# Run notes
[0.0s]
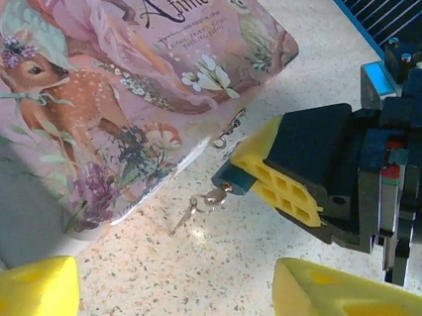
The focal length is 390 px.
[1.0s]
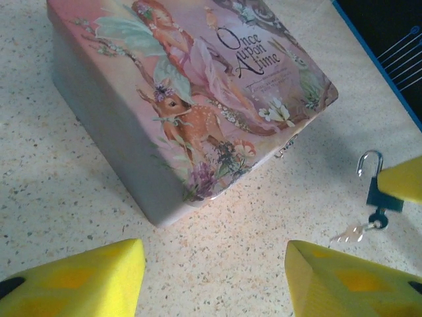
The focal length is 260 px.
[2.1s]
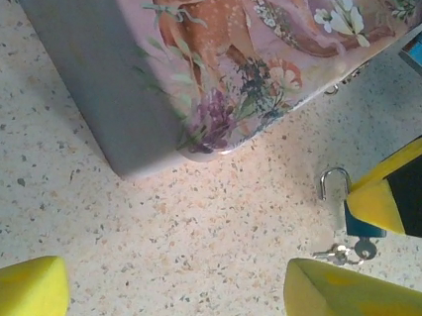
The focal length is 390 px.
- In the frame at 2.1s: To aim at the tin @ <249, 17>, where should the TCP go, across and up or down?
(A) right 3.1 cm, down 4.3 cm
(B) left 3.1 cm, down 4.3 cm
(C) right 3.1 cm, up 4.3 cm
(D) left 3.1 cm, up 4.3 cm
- (C) right 3.1 cm, up 4.3 cm
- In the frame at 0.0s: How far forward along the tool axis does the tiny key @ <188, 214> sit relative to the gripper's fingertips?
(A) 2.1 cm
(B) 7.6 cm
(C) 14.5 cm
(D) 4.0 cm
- (C) 14.5 cm
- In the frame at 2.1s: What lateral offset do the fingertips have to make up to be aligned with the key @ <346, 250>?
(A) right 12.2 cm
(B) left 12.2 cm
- (A) right 12.2 cm
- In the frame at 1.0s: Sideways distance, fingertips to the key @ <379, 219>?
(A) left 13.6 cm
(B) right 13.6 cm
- (B) right 13.6 cm
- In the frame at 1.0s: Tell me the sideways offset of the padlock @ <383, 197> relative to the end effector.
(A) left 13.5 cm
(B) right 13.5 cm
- (B) right 13.5 cm
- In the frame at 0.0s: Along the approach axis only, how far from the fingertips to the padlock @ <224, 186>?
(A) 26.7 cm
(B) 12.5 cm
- (B) 12.5 cm
